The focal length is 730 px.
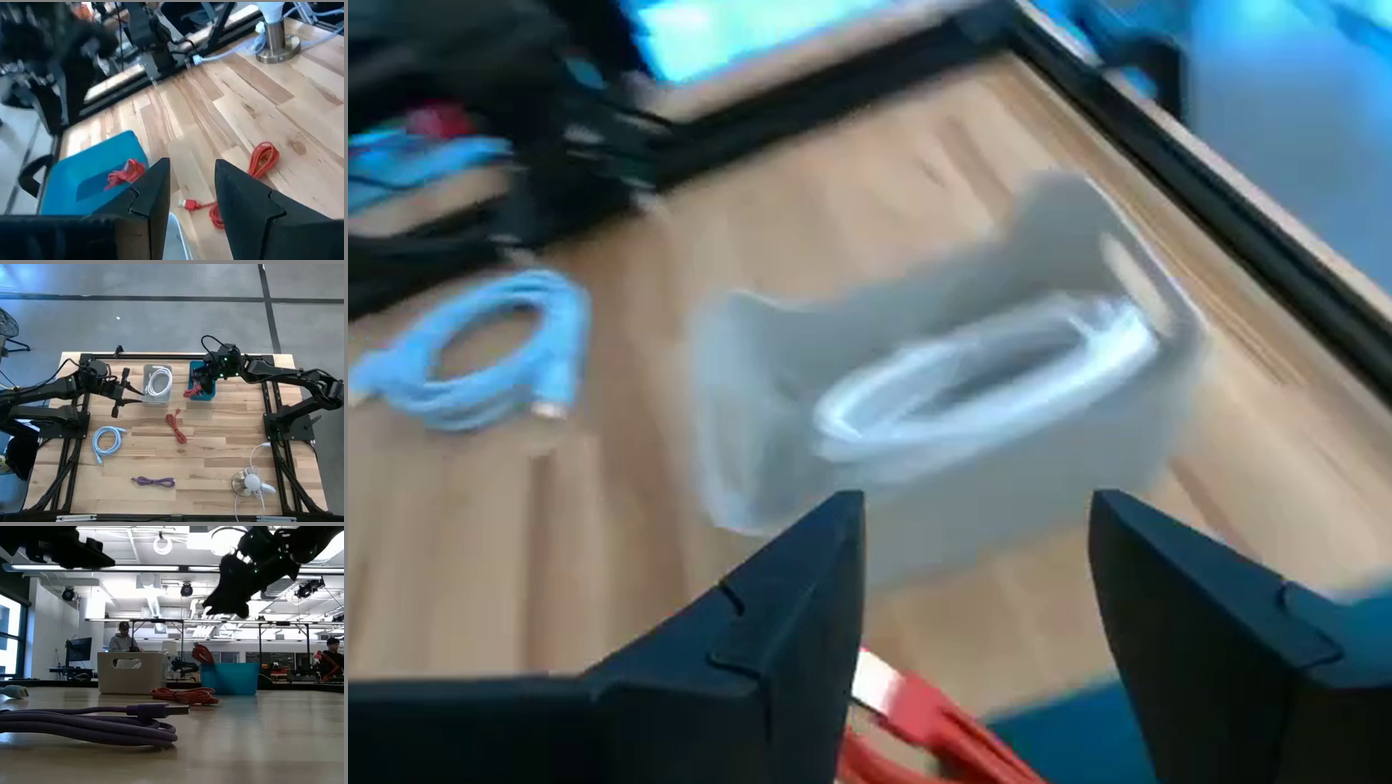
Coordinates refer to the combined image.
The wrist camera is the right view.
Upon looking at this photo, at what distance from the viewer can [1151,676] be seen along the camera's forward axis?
8.2 centimetres

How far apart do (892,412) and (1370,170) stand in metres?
1.734

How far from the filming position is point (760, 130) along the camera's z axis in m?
0.571

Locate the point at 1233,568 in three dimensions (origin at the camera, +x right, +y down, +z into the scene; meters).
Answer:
(0.039, 0.019, 0.075)

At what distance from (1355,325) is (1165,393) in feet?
0.436

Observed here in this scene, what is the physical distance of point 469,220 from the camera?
0.602m

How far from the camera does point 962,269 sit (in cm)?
36.5

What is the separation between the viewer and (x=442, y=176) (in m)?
0.695

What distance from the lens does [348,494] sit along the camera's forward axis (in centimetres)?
45.4

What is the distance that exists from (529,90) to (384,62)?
38.8 cm

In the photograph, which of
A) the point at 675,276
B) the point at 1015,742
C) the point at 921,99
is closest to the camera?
the point at 1015,742

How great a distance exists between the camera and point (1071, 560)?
29.8 cm

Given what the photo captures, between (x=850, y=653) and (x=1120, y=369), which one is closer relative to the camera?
(x=850, y=653)

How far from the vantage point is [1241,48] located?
1.973m

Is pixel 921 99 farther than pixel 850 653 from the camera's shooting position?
Yes

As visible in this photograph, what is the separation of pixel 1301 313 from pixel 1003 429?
19.9 cm

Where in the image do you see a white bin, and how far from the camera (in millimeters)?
[950, 415], 245 millimeters

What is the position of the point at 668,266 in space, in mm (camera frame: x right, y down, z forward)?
(-138, -87, 512)
